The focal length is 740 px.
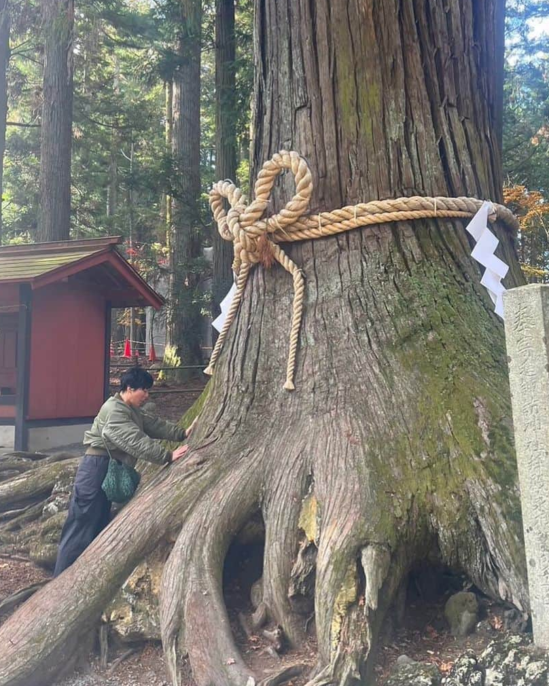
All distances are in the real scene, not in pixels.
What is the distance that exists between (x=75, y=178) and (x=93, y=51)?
5.96 m

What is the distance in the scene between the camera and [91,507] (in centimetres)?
452

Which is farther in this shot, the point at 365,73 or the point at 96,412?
the point at 96,412

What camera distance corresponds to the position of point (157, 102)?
1089 inches

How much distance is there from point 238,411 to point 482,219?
1.80m

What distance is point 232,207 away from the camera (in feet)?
14.1

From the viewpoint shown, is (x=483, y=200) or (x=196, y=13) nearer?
(x=483, y=200)

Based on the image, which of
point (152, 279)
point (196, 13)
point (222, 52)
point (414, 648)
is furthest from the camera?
point (152, 279)

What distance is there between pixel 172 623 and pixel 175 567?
25 centimetres

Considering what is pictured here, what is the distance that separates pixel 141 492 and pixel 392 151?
2.43 meters

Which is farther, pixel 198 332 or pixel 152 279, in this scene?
pixel 152 279

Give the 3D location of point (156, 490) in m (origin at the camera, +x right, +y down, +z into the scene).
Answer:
(-0.62, 0.77, 3.94)

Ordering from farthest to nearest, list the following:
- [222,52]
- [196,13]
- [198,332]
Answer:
[198,332]
[222,52]
[196,13]

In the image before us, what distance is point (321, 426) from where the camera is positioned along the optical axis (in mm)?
3752

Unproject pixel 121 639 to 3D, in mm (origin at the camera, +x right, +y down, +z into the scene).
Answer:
(-723, 1402, 3599)

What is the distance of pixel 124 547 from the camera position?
12.1ft

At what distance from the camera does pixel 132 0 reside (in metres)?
27.5

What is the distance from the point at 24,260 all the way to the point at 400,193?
6.62m

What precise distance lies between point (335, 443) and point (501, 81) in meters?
3.01

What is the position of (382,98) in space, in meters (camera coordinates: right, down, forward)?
(0.65, -1.47, 4.36)

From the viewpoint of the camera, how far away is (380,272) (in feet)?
13.5

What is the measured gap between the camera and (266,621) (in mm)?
3517

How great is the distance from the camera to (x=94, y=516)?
452 cm
